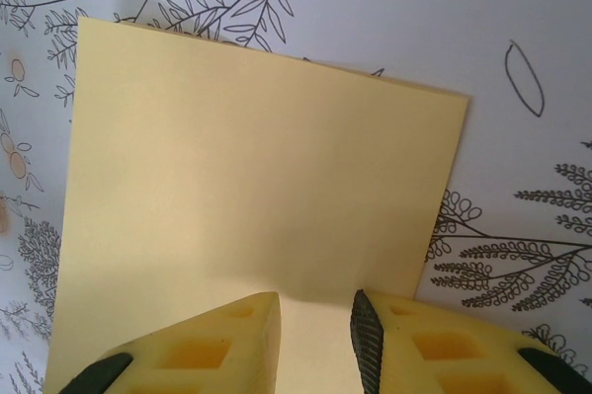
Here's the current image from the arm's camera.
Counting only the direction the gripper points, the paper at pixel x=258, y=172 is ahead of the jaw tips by 1.4 centimetres.
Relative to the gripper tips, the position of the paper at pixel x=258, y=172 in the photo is higher.
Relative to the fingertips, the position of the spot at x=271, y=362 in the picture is lower.
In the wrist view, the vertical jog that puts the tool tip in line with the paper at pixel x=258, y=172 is 3.0 centimetres up.
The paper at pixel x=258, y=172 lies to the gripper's left.
